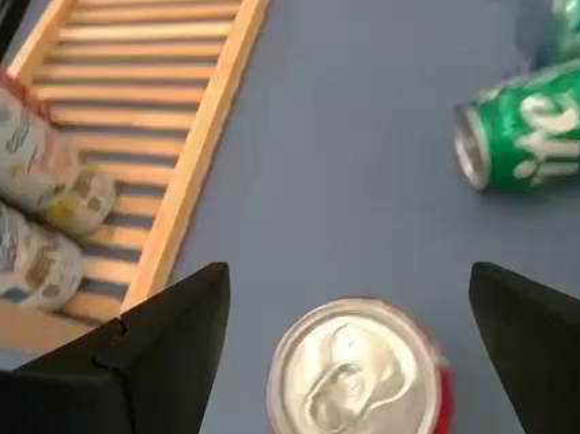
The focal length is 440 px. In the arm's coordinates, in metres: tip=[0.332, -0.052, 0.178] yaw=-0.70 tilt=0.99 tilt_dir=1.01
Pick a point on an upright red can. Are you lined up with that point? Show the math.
Upright red can: pixel (362, 373)
Going straight down, the gripper lands at: (369, 343)
Offset right in the image ≈ -0.003 m
Offset up in the image ≈ -0.009 m
Image right, in the arm's axes = (cos(yaw), sin(yaw)) = (cos(-0.70), sin(-0.70)) = (0.765, -0.644)
Image up, in the arm's axes = (-sin(yaw), cos(yaw)) = (0.644, 0.765)
Move = offset right × image right + offset up × image up = -0.003 × (0.765, -0.644) + (-0.009) × (0.644, 0.765) = (-0.008, -0.005) m
Target = tip + move = (0.332, -0.052) + (-0.008, -0.005) = (0.324, -0.057) m
Distance to move = √((-0.008)² + (-0.005)²) = 0.009 m
Lined up (within 0.02 m)? 0.009 < 0.02, so yes
